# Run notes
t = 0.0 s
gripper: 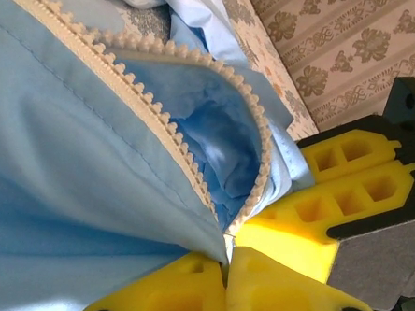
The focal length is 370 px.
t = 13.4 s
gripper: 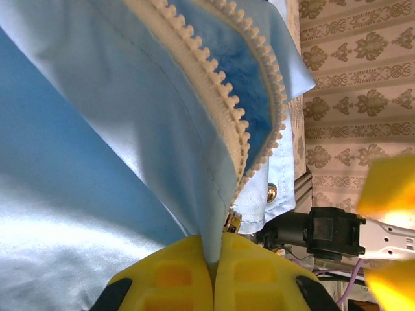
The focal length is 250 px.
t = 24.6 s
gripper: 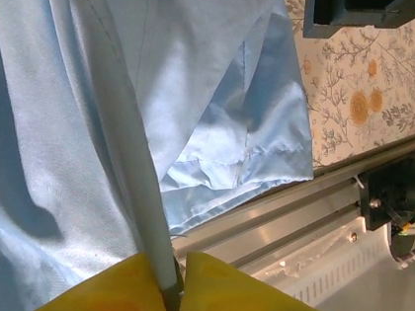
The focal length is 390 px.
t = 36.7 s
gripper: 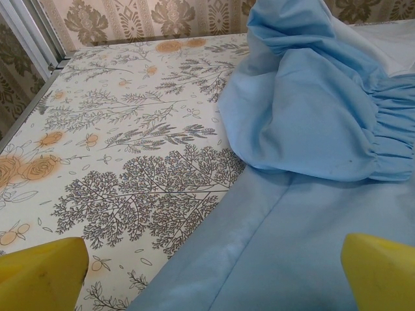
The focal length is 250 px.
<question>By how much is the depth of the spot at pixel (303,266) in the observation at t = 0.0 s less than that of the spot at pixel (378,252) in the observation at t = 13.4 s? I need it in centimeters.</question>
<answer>24.7</answer>
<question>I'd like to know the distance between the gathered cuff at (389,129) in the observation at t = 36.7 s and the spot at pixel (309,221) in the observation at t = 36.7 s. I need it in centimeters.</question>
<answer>8.5</answer>
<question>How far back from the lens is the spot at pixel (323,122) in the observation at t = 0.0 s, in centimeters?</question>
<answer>75.2</answer>
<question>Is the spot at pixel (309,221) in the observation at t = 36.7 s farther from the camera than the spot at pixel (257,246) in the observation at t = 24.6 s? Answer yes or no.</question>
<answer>no</answer>
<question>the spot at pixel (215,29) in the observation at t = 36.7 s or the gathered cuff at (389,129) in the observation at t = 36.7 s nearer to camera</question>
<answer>gathered cuff at (389,129) in the observation at t = 36.7 s</answer>
